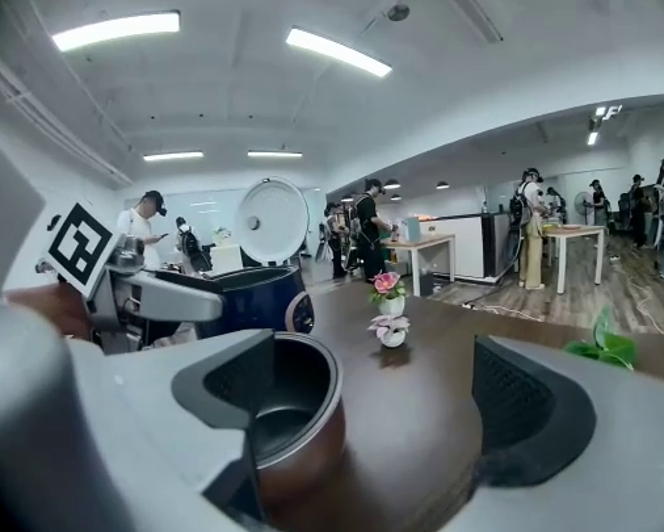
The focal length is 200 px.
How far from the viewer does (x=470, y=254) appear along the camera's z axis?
233.7 cm

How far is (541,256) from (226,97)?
5625mm

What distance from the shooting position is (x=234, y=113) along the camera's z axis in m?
3.393

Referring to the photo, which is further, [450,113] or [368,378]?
[450,113]

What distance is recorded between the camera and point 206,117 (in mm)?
3320

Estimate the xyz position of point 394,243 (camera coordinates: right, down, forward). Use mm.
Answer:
(793, -278, 2436)

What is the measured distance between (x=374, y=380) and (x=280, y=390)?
175mm

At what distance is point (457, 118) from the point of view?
6.435ft

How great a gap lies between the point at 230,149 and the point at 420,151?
471.2 cm

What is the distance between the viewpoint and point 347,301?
806mm

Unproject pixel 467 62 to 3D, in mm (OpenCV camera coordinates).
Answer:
(1736, -2763, 1439)

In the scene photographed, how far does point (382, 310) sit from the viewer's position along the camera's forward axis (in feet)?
1.944

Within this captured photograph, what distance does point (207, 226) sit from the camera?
4778 millimetres

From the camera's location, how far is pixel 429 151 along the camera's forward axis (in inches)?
101.60

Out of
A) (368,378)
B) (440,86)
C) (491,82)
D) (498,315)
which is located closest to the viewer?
(368,378)

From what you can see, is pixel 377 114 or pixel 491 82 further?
pixel 377 114

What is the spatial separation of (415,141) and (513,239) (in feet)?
7.232
